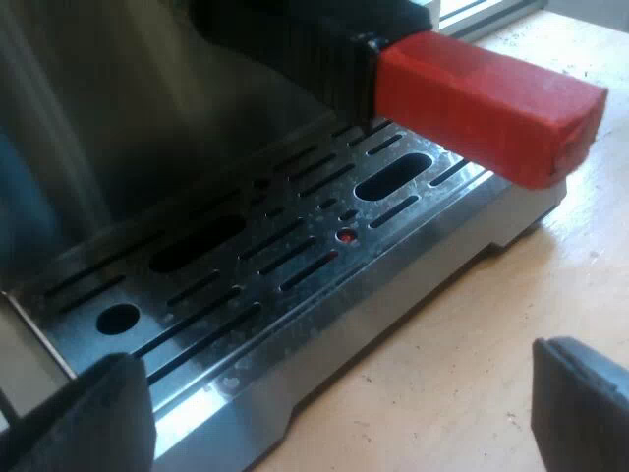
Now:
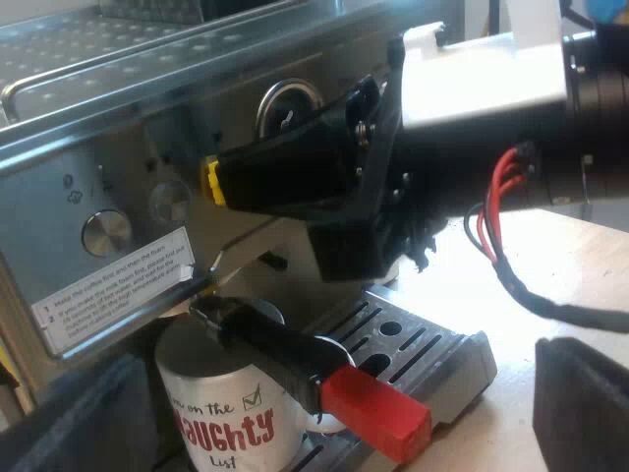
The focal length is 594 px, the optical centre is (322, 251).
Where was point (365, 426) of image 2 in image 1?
[469, 117]
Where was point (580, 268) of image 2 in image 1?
out of view
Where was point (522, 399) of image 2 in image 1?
[594, 230]
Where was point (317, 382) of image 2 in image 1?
[373, 45]
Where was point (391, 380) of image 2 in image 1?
[432, 183]
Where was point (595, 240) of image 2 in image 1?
out of view
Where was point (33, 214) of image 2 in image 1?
out of view
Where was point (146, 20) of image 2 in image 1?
out of view
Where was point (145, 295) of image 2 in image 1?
out of view
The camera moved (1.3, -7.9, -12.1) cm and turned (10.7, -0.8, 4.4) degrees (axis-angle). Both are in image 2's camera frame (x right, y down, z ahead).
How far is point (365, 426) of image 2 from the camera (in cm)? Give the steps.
In image 1: (469, 117)
Lens distortion: small
Without the rotation = (469, 117) rotated by (-10.7, 0.8, -4.4) degrees = (468, 219)
Disparity in y = 219 − 426 = -207 px
Pixels from centre = 219 − 251 = -32 px
Depth = (focal length × move down − pixels from centre × move ahead) ÷ disparity = (594 × (-7.9) − (-32) × (-12.1)) ÷ (-207) = (-4692.6 − 387.2) ÷ (-207) = -5079.8 ÷ (-207) = 24.5 cm
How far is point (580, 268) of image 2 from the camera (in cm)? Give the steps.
In image 1: out of view, so can't triangulate
Depth by eye ≈ 63.7 cm
